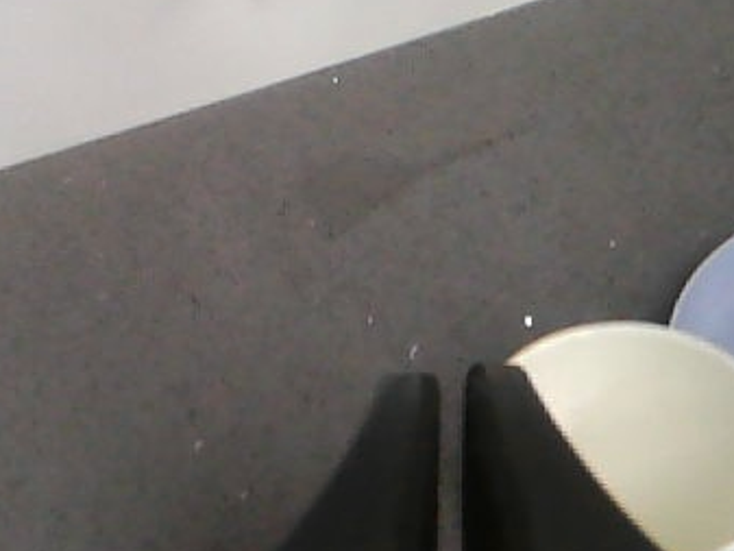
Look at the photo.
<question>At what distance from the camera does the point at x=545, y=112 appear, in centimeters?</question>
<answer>63 centimeters</answer>
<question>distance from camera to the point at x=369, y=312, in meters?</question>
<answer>0.54 meters</answer>
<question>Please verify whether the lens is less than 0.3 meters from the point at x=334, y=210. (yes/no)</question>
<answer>no</answer>
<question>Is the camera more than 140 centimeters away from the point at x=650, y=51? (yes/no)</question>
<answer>no</answer>
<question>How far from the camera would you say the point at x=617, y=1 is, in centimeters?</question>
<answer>70 centimeters</answer>
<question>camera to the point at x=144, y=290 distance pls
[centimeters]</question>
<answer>57 centimeters</answer>
